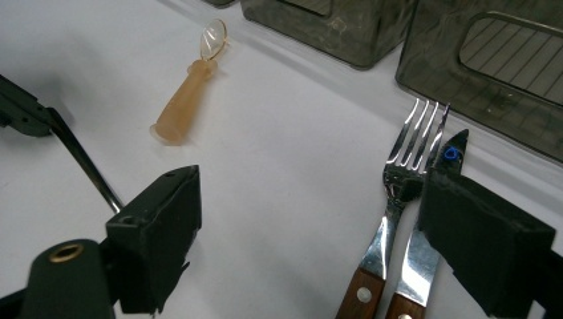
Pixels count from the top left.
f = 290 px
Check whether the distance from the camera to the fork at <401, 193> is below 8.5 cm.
No.
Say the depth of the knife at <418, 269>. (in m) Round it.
About 0.13 m from the camera.
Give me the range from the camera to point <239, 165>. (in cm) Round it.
It's about 18 cm away.
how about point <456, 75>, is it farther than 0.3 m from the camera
No.
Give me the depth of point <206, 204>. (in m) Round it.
That's 0.16 m.
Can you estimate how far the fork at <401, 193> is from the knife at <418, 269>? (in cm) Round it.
Looks like 4 cm.
